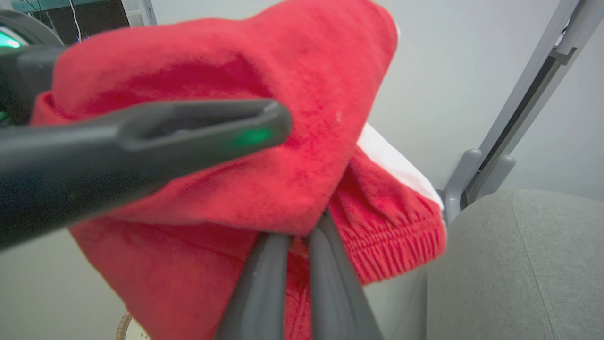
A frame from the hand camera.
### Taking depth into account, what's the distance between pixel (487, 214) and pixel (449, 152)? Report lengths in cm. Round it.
32 cm

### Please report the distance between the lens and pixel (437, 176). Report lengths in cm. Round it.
67 cm

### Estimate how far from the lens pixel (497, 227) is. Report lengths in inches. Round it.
12 in

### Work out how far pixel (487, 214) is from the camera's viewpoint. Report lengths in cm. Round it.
35 cm

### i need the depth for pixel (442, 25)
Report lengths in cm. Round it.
46 cm

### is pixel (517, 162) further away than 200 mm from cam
yes

